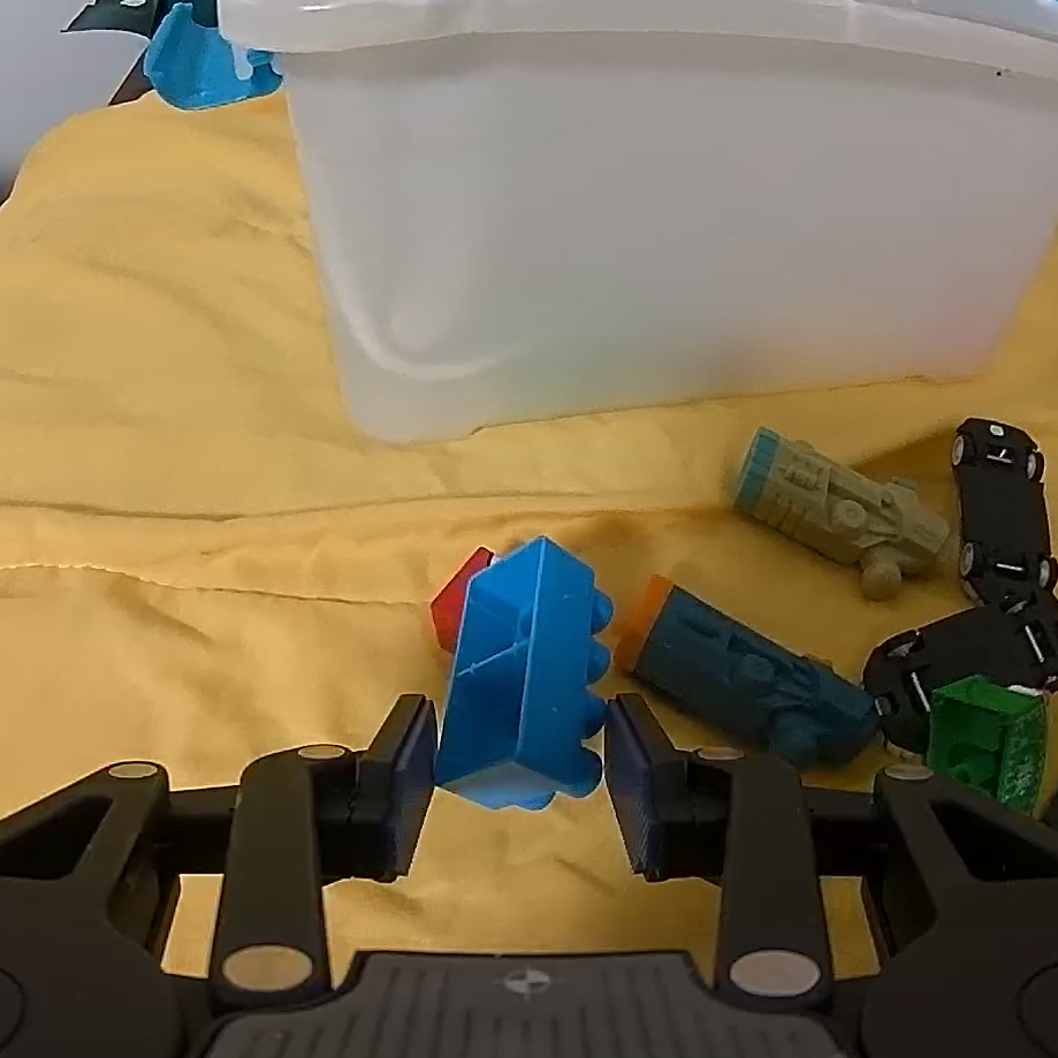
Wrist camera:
- the blue building block range from camera (centimetres): 14.7
- the blue building block - width (centimetres): 2.6
- the blue building block span (centimetres): 5.0
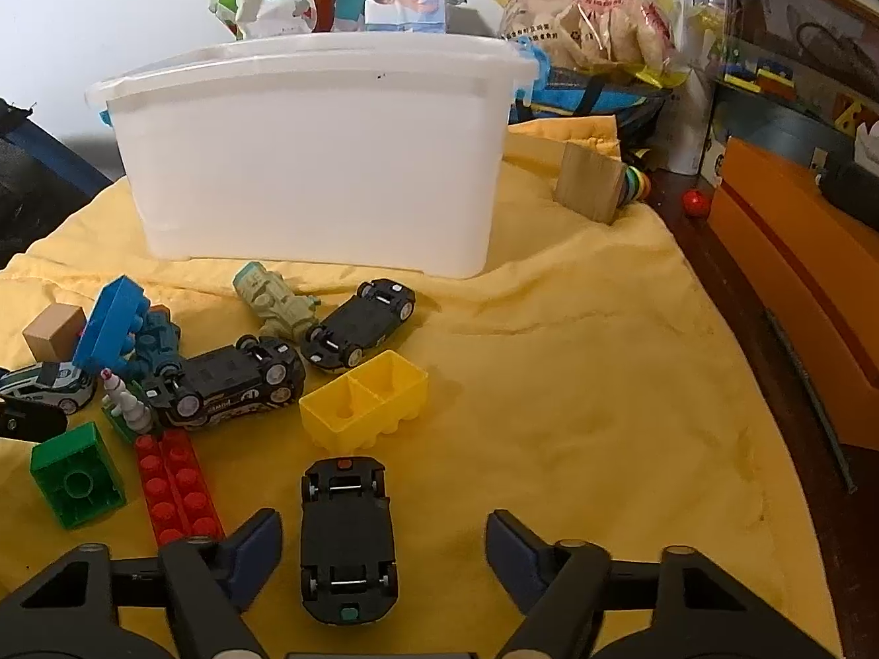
- the overturned black car range from camera (centimetres): 15.6
- the overturned black car - width (centimetres): 3.1
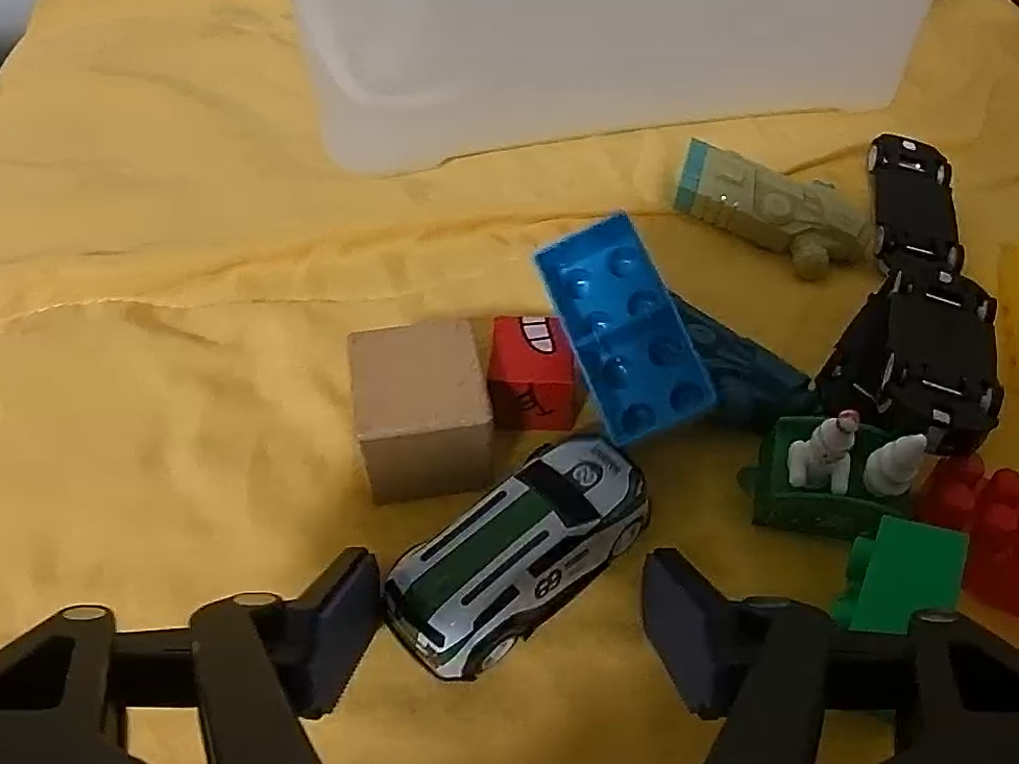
- the yellow cloth range from camera (centimetres): 21.9
- the white-green car - width (centimetres): 2.9
